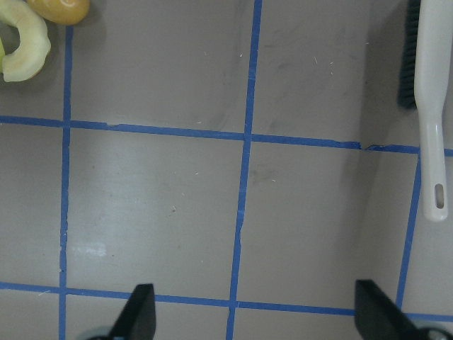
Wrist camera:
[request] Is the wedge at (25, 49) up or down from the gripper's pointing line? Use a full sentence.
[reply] In the gripper's own frame, pointing straight at the wedge at (25, 49) requires the gripper to move up.
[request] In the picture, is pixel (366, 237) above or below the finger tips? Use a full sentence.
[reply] Pixel (366, 237) appears above the finger tips in the picture.
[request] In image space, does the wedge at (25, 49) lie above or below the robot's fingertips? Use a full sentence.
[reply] In the frame, the wedge at (25, 49) is above the robot's fingertips.
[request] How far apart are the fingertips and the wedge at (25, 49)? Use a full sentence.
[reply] The distance separating the wedge at (25, 49) from the fingertips is 410mm.
